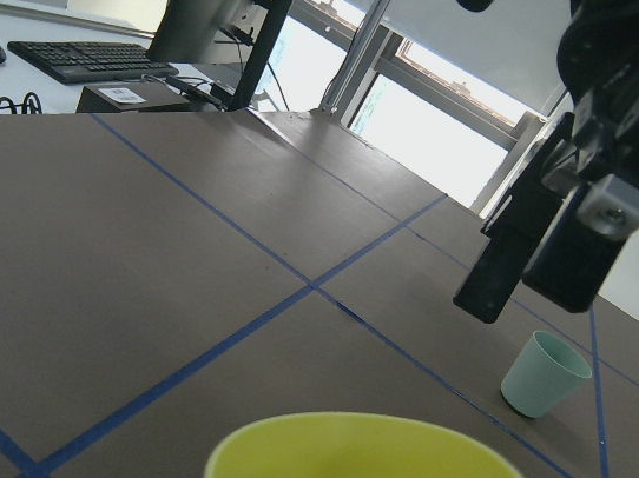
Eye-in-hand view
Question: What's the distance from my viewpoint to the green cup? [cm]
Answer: 62.2

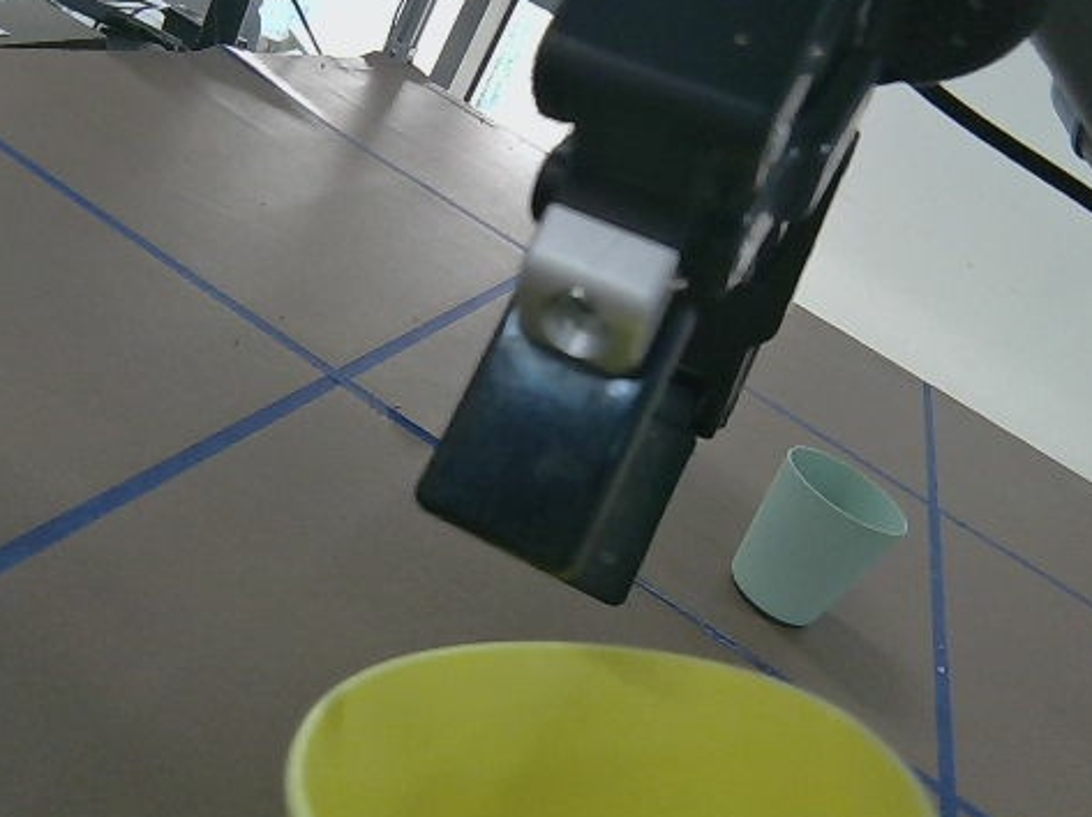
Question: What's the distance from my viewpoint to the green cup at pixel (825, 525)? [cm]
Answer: 59.8

